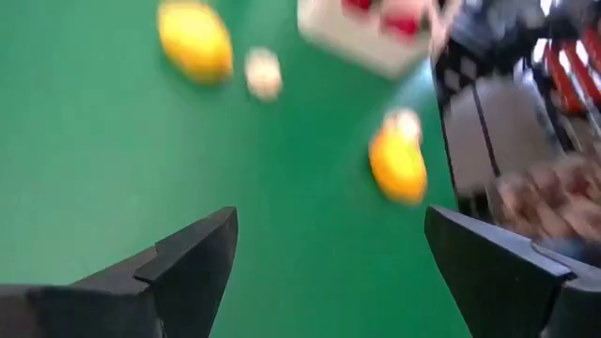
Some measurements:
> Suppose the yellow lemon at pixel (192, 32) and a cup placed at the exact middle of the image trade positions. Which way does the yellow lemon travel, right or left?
right
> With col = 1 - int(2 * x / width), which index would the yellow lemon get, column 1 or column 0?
column 1
